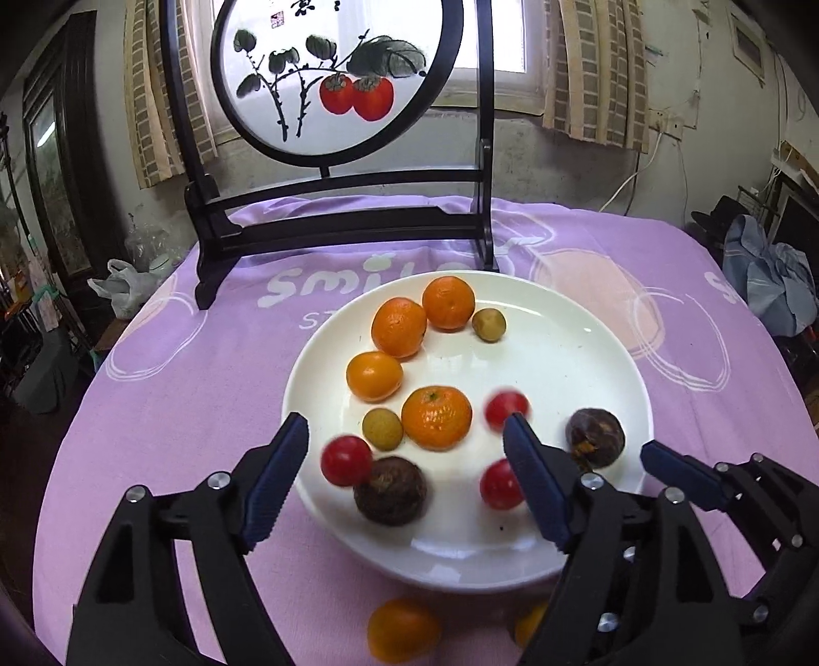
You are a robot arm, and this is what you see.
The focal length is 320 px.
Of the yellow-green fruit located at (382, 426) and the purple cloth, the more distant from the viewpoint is the purple cloth.
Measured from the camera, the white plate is 9.5 in away.
